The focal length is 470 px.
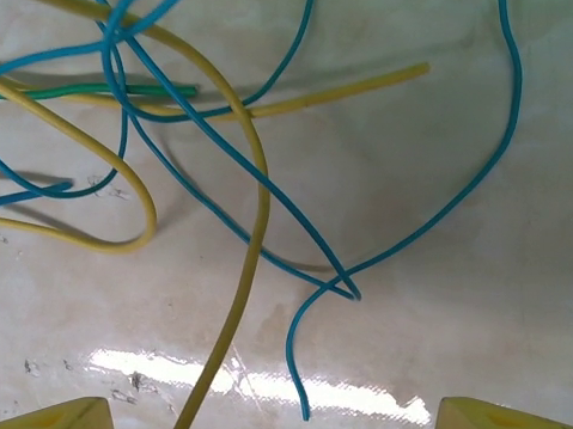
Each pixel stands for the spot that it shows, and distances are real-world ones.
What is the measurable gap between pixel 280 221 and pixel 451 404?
0.080 meters

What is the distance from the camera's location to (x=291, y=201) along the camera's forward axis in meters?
0.150

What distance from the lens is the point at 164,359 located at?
0.163 m

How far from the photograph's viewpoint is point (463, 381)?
5.65 inches

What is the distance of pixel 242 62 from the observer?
150mm

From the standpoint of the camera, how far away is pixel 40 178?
0.168 m

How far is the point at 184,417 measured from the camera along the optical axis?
0.522ft

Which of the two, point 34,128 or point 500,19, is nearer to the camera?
point 500,19

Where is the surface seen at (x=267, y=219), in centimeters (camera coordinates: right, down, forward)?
(-0.6, 0.2, 15.2)

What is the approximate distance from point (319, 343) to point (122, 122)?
0.325 ft

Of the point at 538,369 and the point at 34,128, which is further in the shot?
the point at 34,128

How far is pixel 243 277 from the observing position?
152mm

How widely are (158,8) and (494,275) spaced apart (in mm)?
132

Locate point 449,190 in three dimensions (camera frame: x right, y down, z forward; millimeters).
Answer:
(48, -7, 141)

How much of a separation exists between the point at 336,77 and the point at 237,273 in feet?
0.228

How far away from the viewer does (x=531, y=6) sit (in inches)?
5.26
